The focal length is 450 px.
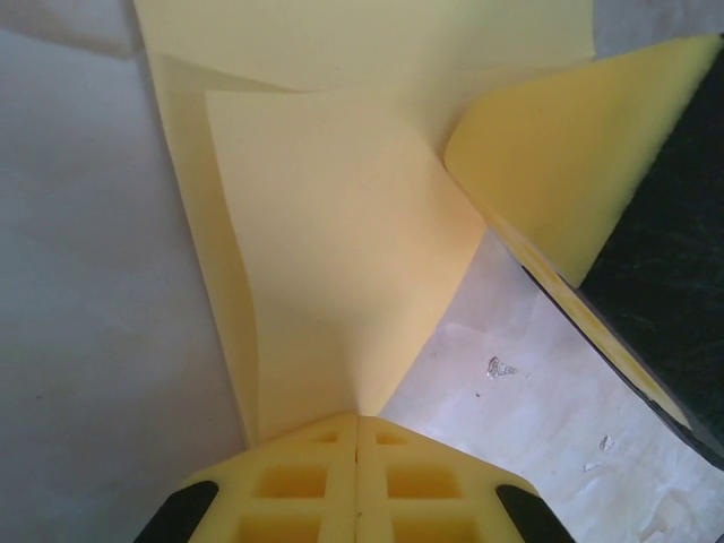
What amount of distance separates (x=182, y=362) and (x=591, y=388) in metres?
0.13

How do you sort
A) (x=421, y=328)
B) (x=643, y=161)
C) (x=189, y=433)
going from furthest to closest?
(x=421, y=328) → (x=189, y=433) → (x=643, y=161)

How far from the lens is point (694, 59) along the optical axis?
4.8 cm

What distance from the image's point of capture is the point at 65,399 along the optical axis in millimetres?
65

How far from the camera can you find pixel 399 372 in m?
0.10

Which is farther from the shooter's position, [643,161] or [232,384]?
[232,384]

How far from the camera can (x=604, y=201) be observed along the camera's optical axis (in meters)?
0.05

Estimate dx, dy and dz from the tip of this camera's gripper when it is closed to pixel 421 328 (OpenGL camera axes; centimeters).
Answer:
(1.4, 2.2, -0.5)

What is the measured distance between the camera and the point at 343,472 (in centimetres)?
6.7

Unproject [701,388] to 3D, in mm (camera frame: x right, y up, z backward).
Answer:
(37, -12, -47)

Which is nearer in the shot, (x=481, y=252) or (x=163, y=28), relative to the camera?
(x=163, y=28)

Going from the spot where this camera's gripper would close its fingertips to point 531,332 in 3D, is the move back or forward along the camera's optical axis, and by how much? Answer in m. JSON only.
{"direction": "forward", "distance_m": 0.028}

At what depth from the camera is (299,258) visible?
0.08 meters

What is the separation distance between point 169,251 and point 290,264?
2.0 centimetres

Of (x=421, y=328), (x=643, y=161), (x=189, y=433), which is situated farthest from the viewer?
(x=421, y=328)

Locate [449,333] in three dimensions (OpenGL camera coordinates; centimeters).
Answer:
(2.2, -1.4, -10.5)

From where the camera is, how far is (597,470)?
0.17 metres

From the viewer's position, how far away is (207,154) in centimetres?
6.7

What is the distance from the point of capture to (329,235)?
0.08 m

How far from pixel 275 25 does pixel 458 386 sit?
0.09 metres

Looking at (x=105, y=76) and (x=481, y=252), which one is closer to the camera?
(x=105, y=76)

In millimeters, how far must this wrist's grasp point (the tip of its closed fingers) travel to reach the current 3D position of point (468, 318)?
38

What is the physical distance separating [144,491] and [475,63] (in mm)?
101

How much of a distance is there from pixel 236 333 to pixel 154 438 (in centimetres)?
2.2

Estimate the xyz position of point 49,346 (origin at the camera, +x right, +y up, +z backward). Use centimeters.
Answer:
(-4.3, -1.0, -6.2)

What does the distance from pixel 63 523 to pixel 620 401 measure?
17.1cm

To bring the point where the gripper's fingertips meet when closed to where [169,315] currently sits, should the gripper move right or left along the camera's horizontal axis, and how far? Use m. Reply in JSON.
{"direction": "left", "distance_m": 0.030}
